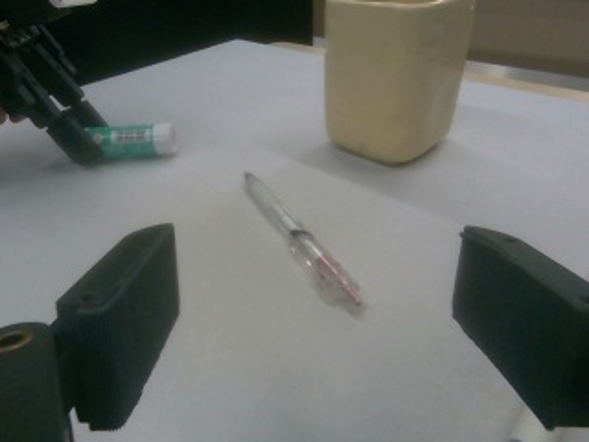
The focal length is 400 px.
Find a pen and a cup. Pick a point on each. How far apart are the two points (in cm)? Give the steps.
Pen: pixel (335, 282), depth ≈ 21.3 cm
Cup: pixel (398, 41), depth ≈ 24.7 cm
Gap in the image plane ≈ 15.1 cm
Depth gap = 24.7 - 21.3 = 3.4 cm
Straight-line distance = √(gap in the image plane² + depth gap²) = √(15.1² + 3.4²) = 15.5 cm
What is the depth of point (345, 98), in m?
0.30
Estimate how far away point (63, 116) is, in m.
0.31
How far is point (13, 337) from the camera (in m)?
0.06
